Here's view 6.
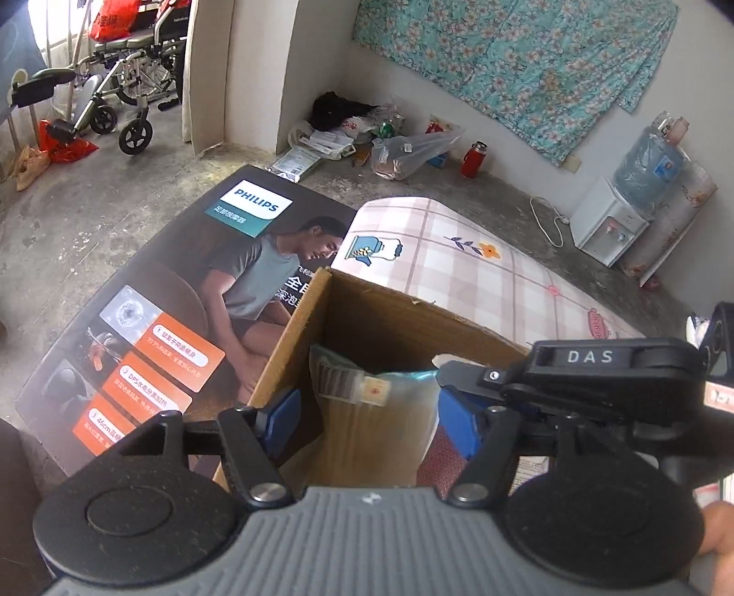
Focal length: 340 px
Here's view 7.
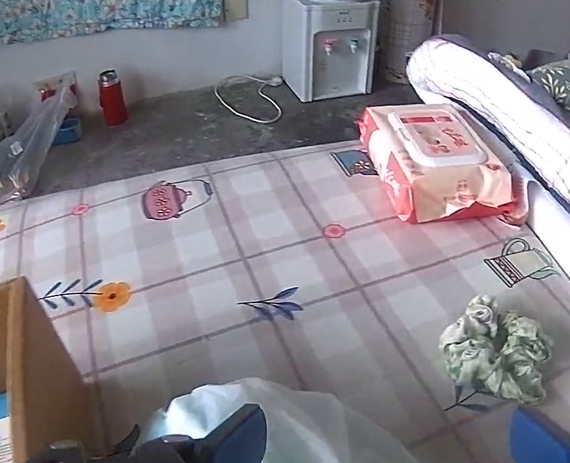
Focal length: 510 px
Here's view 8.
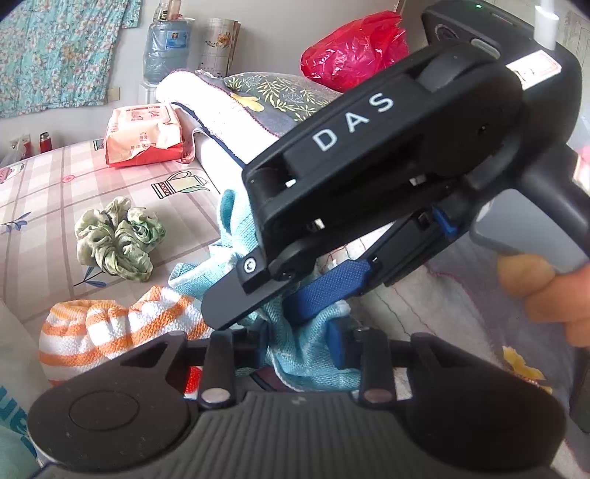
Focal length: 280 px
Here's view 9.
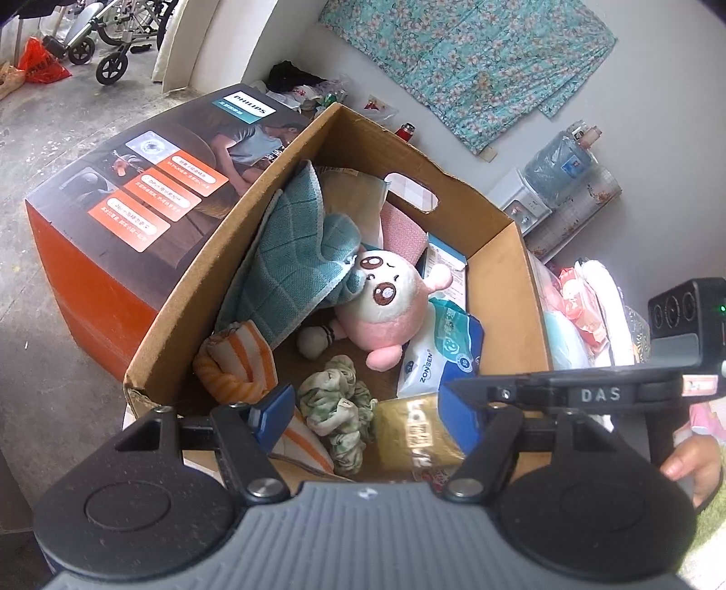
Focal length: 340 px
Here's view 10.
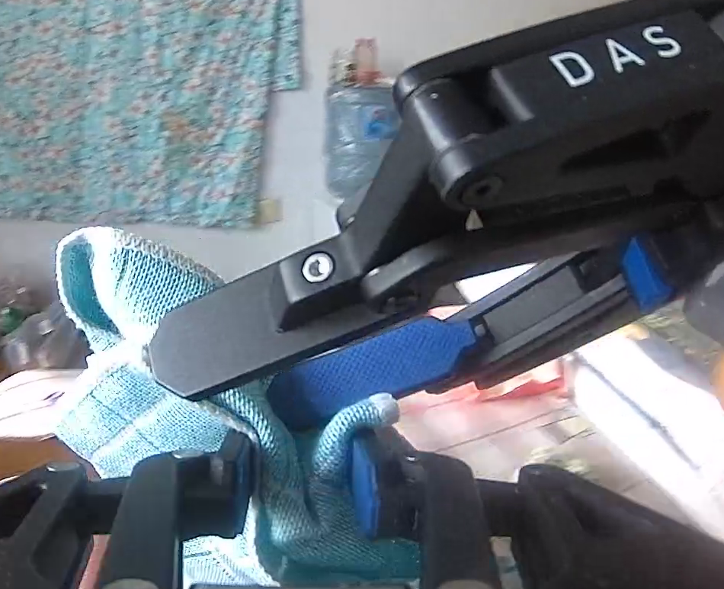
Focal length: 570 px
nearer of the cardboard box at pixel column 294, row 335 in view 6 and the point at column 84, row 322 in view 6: The cardboard box at pixel column 294, row 335 in view 6.
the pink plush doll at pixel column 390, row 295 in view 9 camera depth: 28.3 centimetres.
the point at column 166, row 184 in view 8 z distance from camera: 30.3 centimetres.
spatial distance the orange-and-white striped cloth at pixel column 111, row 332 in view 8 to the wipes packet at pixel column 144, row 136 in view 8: 28.9 centimetres.
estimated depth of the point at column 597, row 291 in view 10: 13.7 centimetres.
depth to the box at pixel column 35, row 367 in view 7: 26.4 centimetres.
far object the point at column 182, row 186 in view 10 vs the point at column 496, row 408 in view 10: The point at column 182, row 186 in view 10.
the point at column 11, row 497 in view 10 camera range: 7.8 centimetres.
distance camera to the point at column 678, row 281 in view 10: 12.4 centimetres.
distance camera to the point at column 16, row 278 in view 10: 171.3 centimetres.
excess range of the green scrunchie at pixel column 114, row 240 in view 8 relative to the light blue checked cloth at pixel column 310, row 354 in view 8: 5.8 centimetres.
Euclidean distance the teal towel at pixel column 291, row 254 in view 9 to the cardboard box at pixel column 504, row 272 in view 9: 27.1 centimetres.
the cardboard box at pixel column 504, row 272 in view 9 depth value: 39.9 centimetres.
